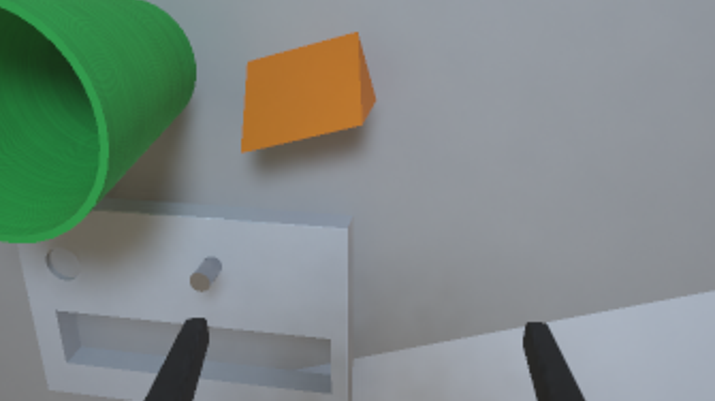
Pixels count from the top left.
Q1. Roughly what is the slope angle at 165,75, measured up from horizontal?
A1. 83°

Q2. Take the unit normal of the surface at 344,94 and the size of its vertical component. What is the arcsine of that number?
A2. 37°

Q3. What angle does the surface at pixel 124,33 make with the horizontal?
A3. 83°

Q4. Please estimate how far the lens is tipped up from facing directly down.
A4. 24°

